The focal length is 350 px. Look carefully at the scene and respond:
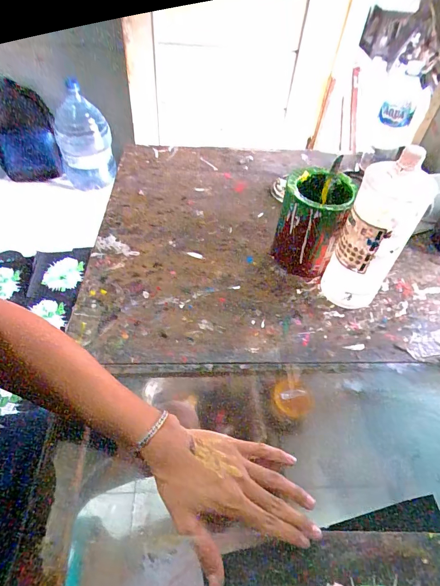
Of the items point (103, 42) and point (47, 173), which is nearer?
point (103, 42)

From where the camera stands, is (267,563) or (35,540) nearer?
(267,563)

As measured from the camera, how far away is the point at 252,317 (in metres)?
0.531

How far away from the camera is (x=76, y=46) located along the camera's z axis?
136.3 centimetres

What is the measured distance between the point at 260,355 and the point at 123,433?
212mm

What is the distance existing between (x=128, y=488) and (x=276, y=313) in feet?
2.278

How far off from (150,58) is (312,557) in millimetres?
2095

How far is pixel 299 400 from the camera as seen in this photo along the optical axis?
0.456 metres

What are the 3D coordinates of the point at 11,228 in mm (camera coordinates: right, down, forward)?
(-1106, -344, 1862)

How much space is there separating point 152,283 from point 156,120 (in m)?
1.936

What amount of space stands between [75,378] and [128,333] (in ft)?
0.473

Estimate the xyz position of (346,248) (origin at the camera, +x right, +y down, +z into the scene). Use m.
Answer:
(0.173, -0.060, 0.481)

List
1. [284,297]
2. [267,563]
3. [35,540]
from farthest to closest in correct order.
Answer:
1. [284,297]
2. [35,540]
3. [267,563]

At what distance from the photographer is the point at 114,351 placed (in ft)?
1.560

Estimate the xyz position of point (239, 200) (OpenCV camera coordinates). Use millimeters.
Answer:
(40, -188, 719)

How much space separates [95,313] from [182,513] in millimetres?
294

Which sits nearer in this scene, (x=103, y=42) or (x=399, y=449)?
(x=399, y=449)

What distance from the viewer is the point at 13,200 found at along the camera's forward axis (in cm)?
179.6

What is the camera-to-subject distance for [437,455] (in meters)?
0.412

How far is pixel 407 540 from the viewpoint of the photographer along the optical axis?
0.329 m

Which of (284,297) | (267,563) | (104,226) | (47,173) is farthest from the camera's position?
(47,173)

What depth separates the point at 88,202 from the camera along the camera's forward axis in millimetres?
1799

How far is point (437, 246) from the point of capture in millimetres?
654
